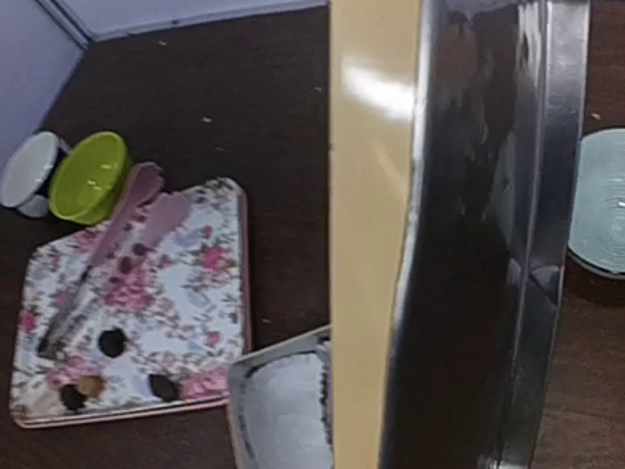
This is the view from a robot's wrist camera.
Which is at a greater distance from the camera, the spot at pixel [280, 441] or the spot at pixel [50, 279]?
Comparing the spot at pixel [280, 441] with the spot at pixel [50, 279], the object at greater depth is the spot at pixel [50, 279].
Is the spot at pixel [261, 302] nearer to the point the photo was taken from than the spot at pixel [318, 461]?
No.
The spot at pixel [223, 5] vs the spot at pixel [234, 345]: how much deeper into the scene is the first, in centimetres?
The depth of the spot at pixel [223, 5] exceeds that of the spot at pixel [234, 345] by 26.7cm.
